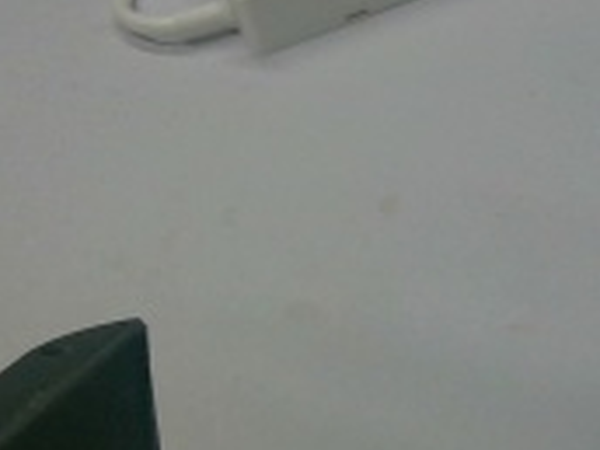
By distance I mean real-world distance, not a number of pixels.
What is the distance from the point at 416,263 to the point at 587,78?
9.3cm

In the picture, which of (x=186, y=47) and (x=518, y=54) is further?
(x=186, y=47)

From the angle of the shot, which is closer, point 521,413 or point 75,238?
point 521,413

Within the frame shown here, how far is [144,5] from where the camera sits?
32.5 cm

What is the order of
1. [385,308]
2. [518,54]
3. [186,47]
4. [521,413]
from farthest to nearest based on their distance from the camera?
1. [186,47]
2. [518,54]
3. [385,308]
4. [521,413]

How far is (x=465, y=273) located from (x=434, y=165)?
43mm

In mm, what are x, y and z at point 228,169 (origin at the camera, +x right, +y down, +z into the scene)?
(-21, -17, 251)

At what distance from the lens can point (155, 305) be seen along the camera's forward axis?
0.22 m

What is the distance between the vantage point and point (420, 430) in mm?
175

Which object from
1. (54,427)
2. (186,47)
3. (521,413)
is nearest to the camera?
(54,427)

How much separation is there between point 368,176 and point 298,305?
5.0cm

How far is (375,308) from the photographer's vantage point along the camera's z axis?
0.20 meters

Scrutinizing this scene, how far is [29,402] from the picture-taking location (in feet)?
0.25

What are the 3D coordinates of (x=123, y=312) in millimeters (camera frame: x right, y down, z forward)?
(-47, 25, 221)

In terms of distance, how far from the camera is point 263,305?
21.1cm

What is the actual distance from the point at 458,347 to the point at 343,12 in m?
0.15

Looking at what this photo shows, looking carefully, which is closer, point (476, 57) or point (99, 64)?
point (476, 57)

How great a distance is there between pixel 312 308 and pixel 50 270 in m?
0.08

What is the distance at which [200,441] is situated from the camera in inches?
7.38

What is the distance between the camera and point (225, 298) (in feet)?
0.71

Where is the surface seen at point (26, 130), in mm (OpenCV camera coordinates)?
(-91, -31, 288)

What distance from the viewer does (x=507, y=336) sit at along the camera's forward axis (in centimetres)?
18.5

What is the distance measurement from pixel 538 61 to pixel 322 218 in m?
0.10
